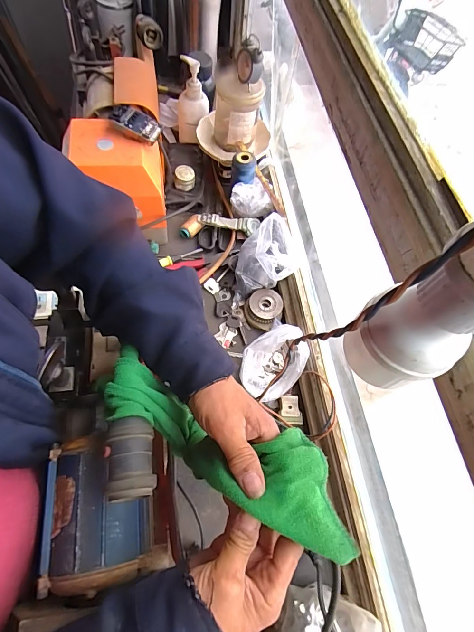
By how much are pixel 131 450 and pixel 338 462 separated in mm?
294

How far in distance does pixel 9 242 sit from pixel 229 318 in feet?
1.171

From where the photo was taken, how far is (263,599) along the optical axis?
268 millimetres

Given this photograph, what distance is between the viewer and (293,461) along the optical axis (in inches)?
11.71

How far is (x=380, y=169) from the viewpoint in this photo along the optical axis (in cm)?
28.3

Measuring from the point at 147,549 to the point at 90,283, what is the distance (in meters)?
0.250

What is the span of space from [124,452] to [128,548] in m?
0.109

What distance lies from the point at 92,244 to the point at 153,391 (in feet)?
0.464

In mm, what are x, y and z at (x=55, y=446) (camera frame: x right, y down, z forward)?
(-180, 128, 341)

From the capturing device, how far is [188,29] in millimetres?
681

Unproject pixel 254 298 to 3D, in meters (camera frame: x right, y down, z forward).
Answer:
(0.029, -0.032, 0.574)

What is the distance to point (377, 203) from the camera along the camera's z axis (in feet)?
0.971

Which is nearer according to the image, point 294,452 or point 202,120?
point 294,452

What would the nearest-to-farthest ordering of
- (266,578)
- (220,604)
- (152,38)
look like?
1. (220,604)
2. (266,578)
3. (152,38)

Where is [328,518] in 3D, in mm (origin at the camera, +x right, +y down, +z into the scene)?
(77, 169, 296)

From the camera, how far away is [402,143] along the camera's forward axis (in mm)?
261

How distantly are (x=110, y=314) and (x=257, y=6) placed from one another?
2.552 ft

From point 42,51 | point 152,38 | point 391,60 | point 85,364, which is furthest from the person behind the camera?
point 391,60

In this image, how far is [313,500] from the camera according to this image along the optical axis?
294 millimetres

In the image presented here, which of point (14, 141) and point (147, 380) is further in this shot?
point (147, 380)

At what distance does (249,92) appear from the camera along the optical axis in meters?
0.551

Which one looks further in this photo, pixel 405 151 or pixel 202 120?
pixel 202 120

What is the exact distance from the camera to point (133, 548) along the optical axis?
31.5 cm
